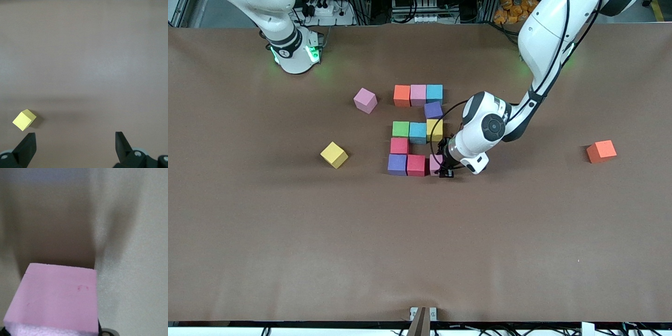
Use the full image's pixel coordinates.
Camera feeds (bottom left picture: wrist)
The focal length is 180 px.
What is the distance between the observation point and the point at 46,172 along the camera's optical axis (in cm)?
12.5

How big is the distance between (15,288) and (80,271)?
75mm

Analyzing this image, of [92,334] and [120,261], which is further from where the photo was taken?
[120,261]

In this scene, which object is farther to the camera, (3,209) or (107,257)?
(107,257)

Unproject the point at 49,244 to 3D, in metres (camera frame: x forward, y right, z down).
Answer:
(0.152, -0.030, -0.007)

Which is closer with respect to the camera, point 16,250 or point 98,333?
point 98,333

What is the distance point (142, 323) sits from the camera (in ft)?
0.653

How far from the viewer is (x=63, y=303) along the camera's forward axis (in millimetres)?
123

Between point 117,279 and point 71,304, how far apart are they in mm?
63

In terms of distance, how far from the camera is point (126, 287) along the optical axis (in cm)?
17.5

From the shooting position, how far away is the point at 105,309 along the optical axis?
0.189m

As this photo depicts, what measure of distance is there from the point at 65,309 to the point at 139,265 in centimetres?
8.0

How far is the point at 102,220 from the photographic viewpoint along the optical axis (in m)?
0.142

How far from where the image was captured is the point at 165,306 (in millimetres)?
186

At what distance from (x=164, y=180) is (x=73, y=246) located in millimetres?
82

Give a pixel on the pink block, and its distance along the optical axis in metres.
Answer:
(57, 296), 0.127 metres

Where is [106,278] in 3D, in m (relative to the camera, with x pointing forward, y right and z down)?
(0.170, 0.021, 0.026)

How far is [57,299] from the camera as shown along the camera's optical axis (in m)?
0.125
